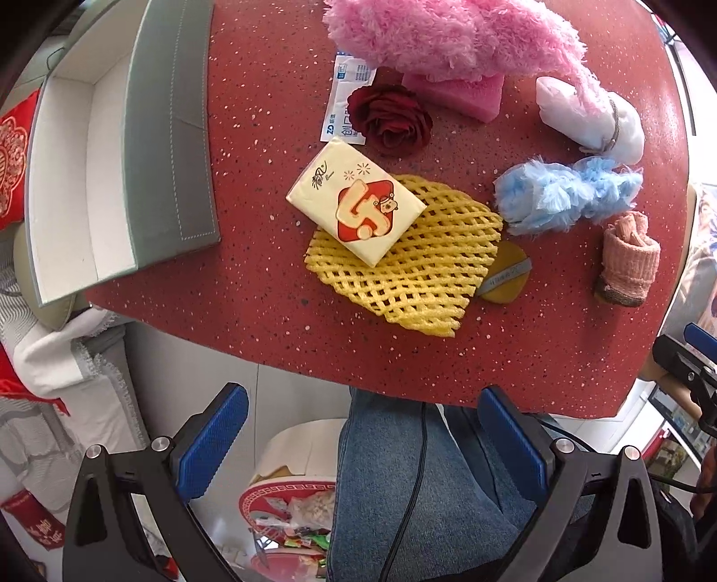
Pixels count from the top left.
Find the depth of point (357,221). Say it as you would aloud.
eighteen centimetres
How far is the worktop at (269,296) from me, looking through this camera? Say it as you would aloud.
twenty-four centimetres
i need the depth for point (503,143)
Say it as you would aloud.
eighteen centimetres
How far back from the lens is point (498,229)? Say it as you would aloud.
eighteen centimetres
depth of point (382,200)
Say it as you would aloud.
seventeen centimetres
